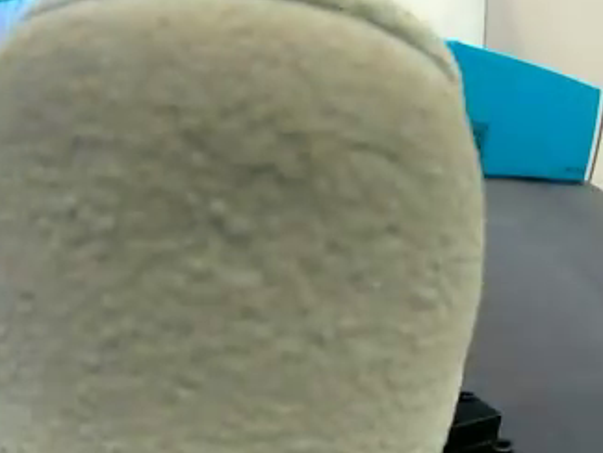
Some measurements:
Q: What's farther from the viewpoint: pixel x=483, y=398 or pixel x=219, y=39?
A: pixel x=483, y=398
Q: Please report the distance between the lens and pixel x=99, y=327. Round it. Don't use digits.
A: four centimetres
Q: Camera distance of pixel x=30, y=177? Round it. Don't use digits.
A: four centimetres
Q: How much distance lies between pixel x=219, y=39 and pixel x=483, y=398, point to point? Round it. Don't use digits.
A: sixteen centimetres
